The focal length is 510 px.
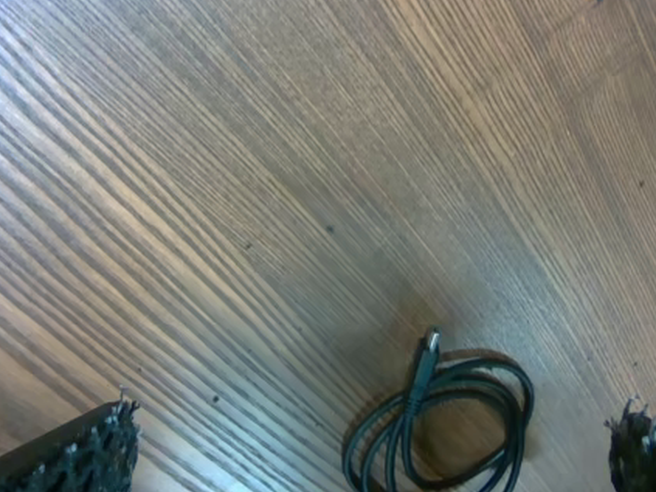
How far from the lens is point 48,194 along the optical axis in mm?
224

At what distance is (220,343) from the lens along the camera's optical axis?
0.869 feet

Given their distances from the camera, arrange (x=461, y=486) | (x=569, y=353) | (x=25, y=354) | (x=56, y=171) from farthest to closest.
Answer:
(x=461, y=486) → (x=569, y=353) → (x=25, y=354) → (x=56, y=171)

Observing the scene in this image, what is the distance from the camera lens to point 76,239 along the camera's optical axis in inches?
9.17

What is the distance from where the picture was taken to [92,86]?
0.211 m

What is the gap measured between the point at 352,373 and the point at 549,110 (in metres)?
0.177

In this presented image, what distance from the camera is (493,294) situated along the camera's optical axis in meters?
0.283

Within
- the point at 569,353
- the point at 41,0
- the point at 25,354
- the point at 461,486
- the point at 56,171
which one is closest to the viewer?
the point at 41,0

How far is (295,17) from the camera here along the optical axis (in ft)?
0.699

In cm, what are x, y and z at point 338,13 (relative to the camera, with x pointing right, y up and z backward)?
(0.5, 9.8, -21.5)

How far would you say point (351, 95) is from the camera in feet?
0.750

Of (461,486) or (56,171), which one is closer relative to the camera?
(56,171)

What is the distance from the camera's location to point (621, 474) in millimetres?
87

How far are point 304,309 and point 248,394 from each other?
59 mm

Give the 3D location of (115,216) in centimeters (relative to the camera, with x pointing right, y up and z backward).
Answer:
(-9.2, 1.3, -23.2)

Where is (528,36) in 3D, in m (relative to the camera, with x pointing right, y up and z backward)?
(0.095, 0.099, -0.231)

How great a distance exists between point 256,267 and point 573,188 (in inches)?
6.92

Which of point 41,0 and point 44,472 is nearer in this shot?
point 44,472

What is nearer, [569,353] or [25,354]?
[25,354]

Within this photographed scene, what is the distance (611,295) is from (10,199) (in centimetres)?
32.4

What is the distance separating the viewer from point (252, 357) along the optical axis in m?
0.271

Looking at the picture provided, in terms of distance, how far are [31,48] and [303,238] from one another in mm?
131
